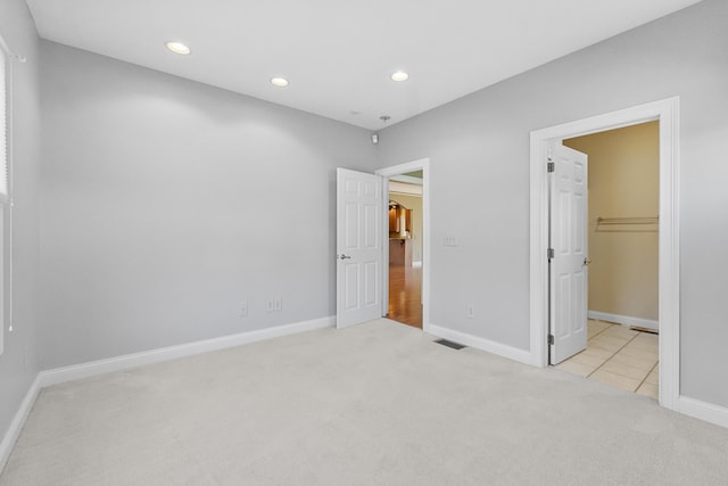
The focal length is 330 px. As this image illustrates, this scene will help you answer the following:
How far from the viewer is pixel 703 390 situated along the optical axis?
2109 millimetres

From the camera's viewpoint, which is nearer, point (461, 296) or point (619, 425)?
point (619, 425)

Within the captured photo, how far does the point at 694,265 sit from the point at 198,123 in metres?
4.17

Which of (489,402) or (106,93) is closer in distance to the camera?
(489,402)

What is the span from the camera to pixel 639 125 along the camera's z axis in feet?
13.4

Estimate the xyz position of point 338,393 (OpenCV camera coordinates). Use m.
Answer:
(-0.19, 1.13, 2.48)

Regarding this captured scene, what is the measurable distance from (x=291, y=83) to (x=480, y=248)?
2565 millimetres

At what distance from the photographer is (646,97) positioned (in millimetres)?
2328

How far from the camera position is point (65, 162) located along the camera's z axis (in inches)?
104

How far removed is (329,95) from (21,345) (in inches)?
128

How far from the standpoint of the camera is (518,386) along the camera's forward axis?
8.47 ft

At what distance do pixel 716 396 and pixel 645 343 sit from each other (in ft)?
5.51

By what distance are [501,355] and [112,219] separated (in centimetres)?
378

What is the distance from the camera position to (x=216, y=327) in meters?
3.41

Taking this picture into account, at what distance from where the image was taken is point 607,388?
2.54 metres

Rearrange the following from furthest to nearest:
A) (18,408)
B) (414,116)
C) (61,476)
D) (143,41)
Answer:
(414,116)
(143,41)
(18,408)
(61,476)

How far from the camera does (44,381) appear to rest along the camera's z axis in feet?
8.39

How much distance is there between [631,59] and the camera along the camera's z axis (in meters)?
2.40

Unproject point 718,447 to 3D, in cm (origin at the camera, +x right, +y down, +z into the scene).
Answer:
(197, 114, 183)

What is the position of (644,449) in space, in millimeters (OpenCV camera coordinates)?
(1559, 1145, 1828)

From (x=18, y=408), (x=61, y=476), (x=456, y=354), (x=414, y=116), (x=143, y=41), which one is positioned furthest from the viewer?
(x=414, y=116)

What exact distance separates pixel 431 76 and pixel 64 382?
13.5 ft

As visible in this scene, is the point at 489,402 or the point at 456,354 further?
the point at 456,354
